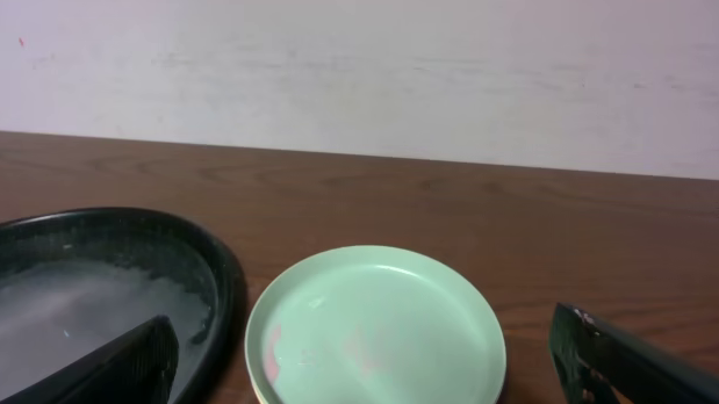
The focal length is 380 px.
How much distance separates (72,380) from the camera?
63mm

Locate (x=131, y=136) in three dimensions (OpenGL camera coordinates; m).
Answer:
(-0.417, 0.120, -0.678)

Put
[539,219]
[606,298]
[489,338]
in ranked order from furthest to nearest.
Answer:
[539,219], [606,298], [489,338]

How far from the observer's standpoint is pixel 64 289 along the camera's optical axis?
1.116 feet

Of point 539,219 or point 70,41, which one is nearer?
point 539,219

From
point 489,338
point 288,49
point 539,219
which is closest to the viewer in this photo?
point 489,338

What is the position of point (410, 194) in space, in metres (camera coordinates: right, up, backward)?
(0.071, 0.011, -0.524)

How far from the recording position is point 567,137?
575 mm

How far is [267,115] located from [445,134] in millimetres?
293

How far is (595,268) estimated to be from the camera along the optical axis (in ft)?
1.27

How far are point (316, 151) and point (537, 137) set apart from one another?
0.35 m

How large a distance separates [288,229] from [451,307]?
0.21 m

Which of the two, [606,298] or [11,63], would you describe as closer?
[606,298]

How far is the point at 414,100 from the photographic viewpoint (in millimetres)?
581

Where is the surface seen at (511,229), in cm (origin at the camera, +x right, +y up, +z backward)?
(18.1, -3.2, -45.1)

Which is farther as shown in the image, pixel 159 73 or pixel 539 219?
pixel 159 73

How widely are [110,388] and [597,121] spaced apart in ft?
2.12

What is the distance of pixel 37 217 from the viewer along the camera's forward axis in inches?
16.24

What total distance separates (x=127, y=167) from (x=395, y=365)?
0.53 metres

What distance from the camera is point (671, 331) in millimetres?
318

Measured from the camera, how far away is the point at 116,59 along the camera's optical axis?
610mm

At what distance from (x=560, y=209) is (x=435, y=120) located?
22.2 cm

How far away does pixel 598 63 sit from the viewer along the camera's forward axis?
1.707ft
